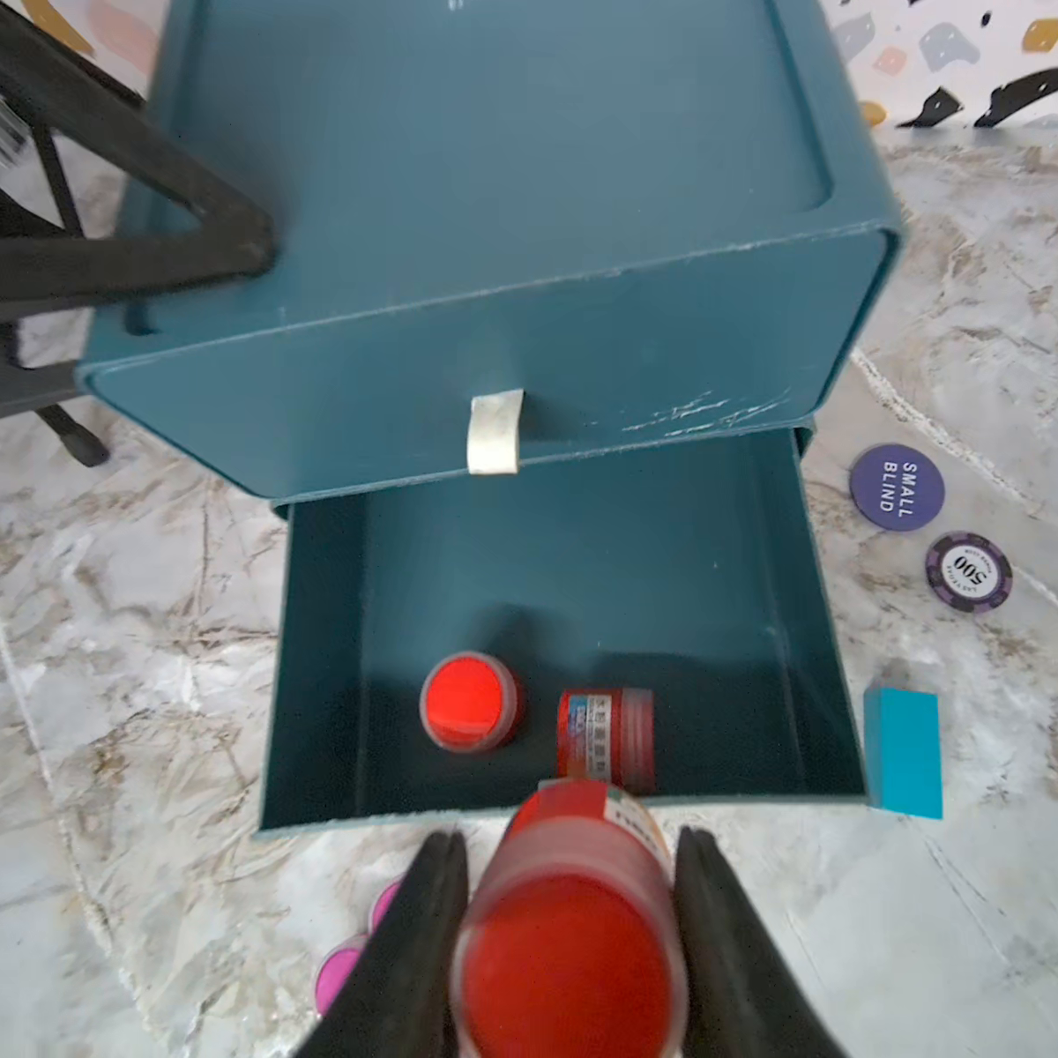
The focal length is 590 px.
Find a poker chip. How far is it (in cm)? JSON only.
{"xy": [968, 570], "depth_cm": 31.0}
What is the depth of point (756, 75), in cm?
14.5
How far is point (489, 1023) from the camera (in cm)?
6.7
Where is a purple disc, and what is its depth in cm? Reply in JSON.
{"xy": [897, 490], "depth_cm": 32.9}
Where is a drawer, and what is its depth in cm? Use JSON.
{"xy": [580, 200], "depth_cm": 13.6}
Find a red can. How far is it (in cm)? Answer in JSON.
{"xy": [604, 729], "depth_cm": 21.0}
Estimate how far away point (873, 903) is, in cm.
27.0
